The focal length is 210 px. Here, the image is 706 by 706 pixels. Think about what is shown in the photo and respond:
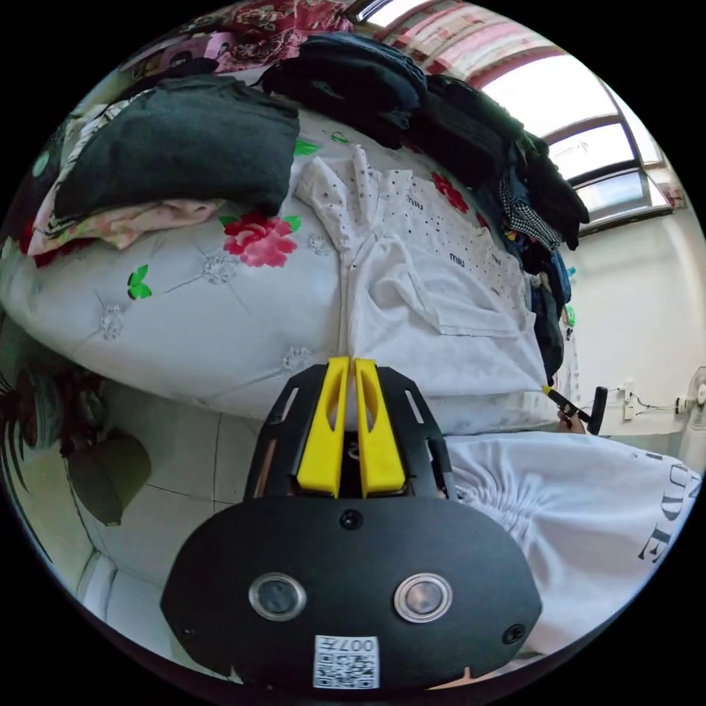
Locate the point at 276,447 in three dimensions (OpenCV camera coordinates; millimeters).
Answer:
(-29, 33, 69)

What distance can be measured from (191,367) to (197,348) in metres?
0.018

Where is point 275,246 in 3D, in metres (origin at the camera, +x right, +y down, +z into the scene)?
(-0.088, -0.123, 0.198)

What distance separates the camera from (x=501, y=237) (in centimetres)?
55.5

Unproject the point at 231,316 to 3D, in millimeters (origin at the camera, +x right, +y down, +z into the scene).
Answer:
(-115, -39, 169)

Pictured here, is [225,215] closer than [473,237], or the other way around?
[225,215]

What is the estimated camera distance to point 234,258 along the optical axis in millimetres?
175

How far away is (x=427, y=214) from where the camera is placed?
33.3 cm

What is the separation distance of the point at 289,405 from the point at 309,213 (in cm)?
24.7

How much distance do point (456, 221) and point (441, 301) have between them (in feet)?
0.871

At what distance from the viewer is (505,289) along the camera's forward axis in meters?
0.439

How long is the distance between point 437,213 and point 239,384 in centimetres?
46.5

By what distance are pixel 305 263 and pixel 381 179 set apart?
23.0cm

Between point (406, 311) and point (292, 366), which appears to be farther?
point (406, 311)

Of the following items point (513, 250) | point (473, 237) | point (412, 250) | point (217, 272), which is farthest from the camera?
point (513, 250)

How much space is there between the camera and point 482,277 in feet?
1.276

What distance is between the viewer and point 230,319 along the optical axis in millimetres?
168

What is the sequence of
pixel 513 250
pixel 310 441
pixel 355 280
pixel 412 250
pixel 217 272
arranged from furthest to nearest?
pixel 513 250
pixel 412 250
pixel 355 280
pixel 217 272
pixel 310 441

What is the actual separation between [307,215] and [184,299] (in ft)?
0.572

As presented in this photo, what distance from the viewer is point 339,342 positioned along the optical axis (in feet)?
0.721

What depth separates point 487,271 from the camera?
40.8 cm

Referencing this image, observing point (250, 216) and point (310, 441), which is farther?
point (250, 216)

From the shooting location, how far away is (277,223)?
202 millimetres
